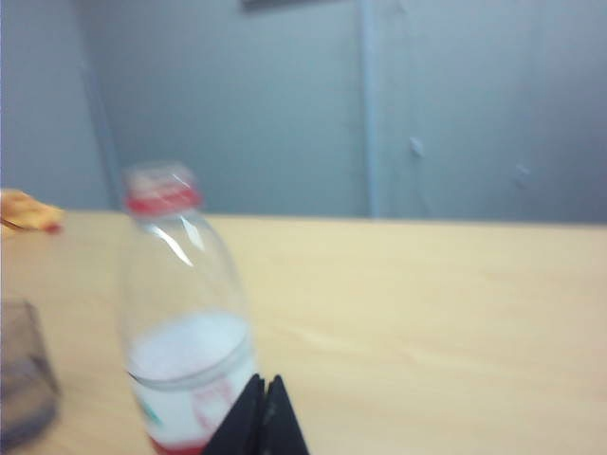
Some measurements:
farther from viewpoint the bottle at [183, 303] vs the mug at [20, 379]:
The mug
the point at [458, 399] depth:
0.34m
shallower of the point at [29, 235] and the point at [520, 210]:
The point at [29, 235]
